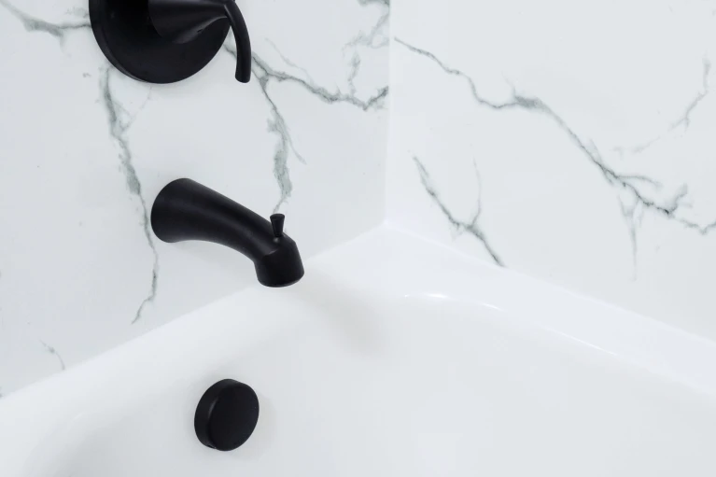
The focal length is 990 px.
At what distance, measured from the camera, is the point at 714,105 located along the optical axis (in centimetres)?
86

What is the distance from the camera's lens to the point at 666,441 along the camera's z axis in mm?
932

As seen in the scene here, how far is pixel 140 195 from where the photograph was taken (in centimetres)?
93

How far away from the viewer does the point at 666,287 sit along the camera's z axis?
0.96 m

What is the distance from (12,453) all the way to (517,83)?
1.89 ft

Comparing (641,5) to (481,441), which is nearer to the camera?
(641,5)

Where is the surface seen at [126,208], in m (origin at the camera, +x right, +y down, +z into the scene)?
(-0.21, -0.03, 0.92)

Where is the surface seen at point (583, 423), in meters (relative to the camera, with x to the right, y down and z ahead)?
(0.23, 0.19, 0.99)

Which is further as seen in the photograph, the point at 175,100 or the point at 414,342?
the point at 414,342

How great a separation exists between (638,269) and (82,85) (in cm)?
55

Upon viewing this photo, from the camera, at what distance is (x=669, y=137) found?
90cm

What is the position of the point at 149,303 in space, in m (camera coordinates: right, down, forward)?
(-0.19, 0.06, 0.97)

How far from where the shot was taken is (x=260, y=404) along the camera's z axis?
1.02 metres

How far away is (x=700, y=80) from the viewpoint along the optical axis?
34.1 inches

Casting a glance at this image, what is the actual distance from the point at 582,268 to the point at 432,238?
210 millimetres

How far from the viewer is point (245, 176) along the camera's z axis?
1014 mm

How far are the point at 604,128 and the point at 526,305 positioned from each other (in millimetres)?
208

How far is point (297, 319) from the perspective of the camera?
1.04 m

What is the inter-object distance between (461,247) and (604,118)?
263 mm

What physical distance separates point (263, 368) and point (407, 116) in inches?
13.1
